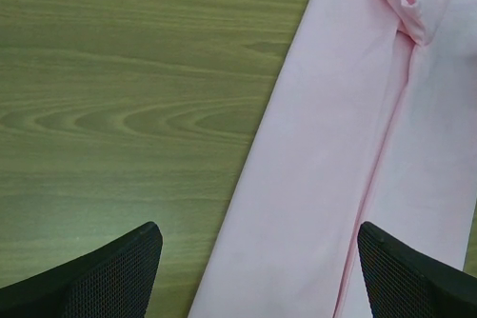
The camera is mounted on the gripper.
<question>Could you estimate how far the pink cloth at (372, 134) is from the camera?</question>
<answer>35.4 centimetres</answer>
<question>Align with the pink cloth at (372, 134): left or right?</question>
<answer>right</answer>
